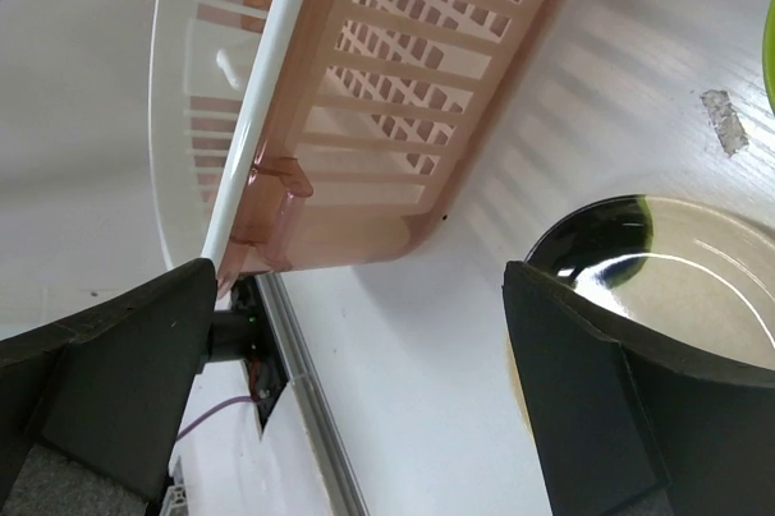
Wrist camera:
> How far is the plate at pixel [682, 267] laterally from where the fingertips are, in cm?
right: 14.1 cm
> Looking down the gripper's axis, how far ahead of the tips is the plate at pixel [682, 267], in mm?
41 mm
